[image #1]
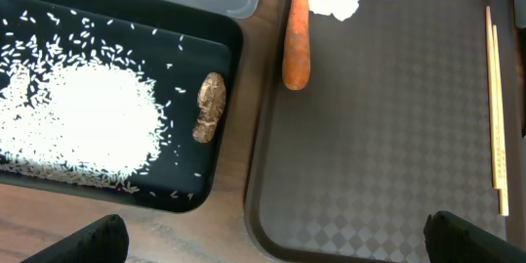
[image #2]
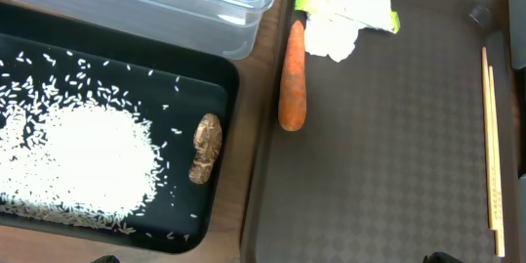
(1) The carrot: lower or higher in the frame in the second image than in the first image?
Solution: Lower.
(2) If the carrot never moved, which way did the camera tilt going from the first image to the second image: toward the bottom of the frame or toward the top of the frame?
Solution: Toward the top of the frame.
